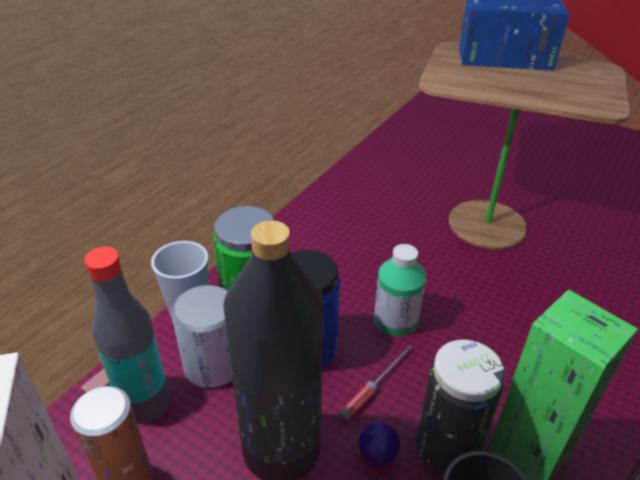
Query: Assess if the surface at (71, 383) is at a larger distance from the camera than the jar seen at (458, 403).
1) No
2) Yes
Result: 2
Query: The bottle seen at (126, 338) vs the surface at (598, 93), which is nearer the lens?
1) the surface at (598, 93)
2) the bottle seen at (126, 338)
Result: 2
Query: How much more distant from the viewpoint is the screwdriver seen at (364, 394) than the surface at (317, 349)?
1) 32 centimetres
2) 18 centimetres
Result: 2
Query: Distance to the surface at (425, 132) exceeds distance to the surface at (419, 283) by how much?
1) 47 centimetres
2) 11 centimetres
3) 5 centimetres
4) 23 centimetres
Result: 1
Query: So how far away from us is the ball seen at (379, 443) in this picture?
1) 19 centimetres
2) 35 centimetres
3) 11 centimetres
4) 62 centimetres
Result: 4
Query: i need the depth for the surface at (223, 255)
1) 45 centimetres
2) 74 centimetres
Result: 2
